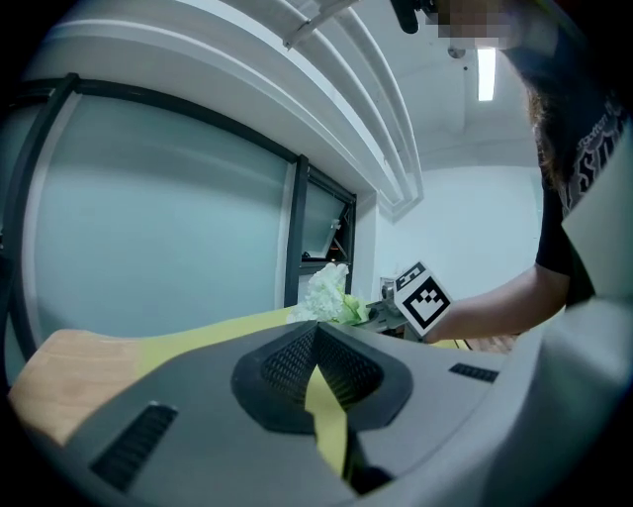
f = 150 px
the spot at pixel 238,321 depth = 50.5 cm
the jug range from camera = jug not found
